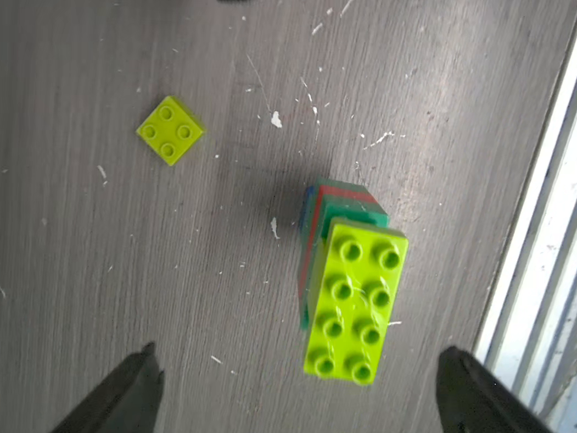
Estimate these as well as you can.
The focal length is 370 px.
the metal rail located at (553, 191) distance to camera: 10.8 in
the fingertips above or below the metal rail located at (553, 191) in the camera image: below
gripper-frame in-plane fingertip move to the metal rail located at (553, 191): 7.7 in to the right; 2.0 in down
